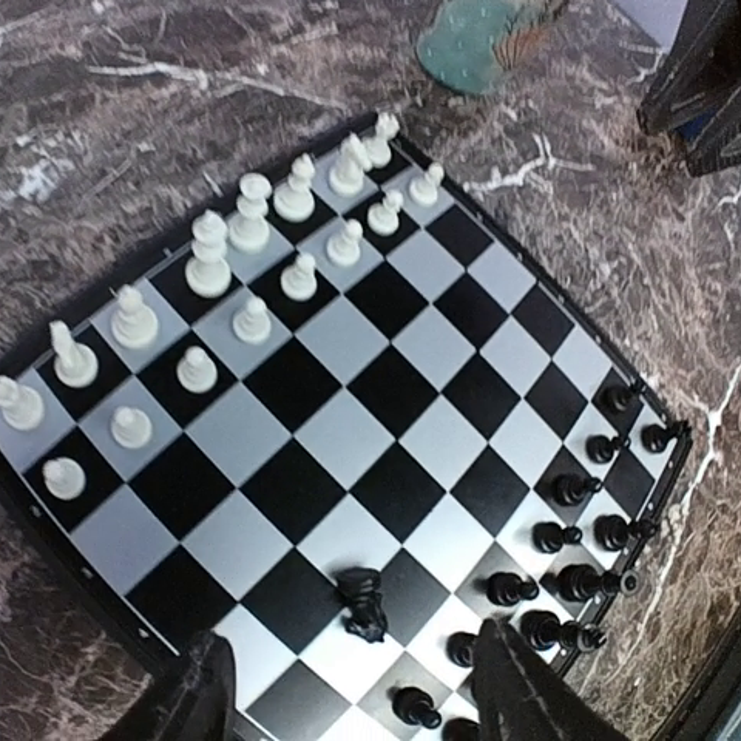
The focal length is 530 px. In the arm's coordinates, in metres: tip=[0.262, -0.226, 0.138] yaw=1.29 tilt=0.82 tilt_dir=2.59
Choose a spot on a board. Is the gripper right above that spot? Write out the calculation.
Board: at (395, 436)
Going straight down, the gripper lands at: (276, 609)
Offset right in the image: about 0.051 m
Offset up in the image: about 0.073 m
Image right, in the arm's axes = (cos(yaw), sin(yaw)) = (cos(1.29), sin(1.29)) = (0.277, 0.961)
Image up, in the arm's axes = (-sin(yaw), cos(yaw)) = (-0.961, 0.277)
Move = offset right * image right + offset up * image up = 0.051 * (0.277, 0.961) + 0.073 * (-0.961, 0.277) = (-0.056, 0.069) m
New position = tip + move = (0.262, -0.226) + (-0.056, 0.069) = (0.206, -0.157) m
Distance to move = sqrt((-0.056)^2 + 0.069^2) = 0.089 m
Lined up (within 0.02 m)? 0.089 >= 0.02, so no
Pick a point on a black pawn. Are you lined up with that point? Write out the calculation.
Black pawn: at (412, 706)
Going straight down, the gripper lands at: (276, 609)
Offset right in the image: about 0.055 m
Offset up in the image: about -0.044 m
Image right, in the arm's axes = (cos(yaw), sin(yaw)) = (cos(1.29), sin(1.29)) = (0.277, 0.961)
Image up, in the arm's axes = (-sin(yaw), cos(yaw)) = (-0.961, 0.277)
Move = offset right * image right + offset up * image up = 0.055 * (0.277, 0.961) + (-0.044) * (-0.961, 0.277) = (0.058, 0.041) m
New position = tip + move = (0.262, -0.226) + (0.058, 0.041) = (0.320, -0.185) m
Distance to move = sqrt(0.058^2 + 0.041^2) = 0.071 m
Lined up (within 0.02 m)? 0.071 >= 0.02, so no
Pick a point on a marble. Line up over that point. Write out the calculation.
Marble: at (39, 131)
Going straight down, the gripper lands at: (276, 609)
Offset right in the image: about -0.149 m
Offset up in the image: about 0.238 m
Image right, in the arm's axes = (cos(yaw), sin(yaw)) = (cos(1.29), sin(1.29)) = (0.277, 0.961)
Image up, in the arm's axes = (-sin(yaw), cos(yaw)) = (-0.961, 0.277)
Move = offset right * image right + offset up * image up = -0.149 * (0.277, 0.961) + 0.238 * (-0.961, 0.277) = (-0.270, -0.077) m
New position = tip + move = (0.262, -0.226) + (-0.270, -0.077) = (-0.008, -0.303) m
Distance to move = sqrt((-0.270)^2 + (-0.077)^2) = 0.281 m
Lined up before moving (within 0.02 m)? 0.281 >= 0.02, so no
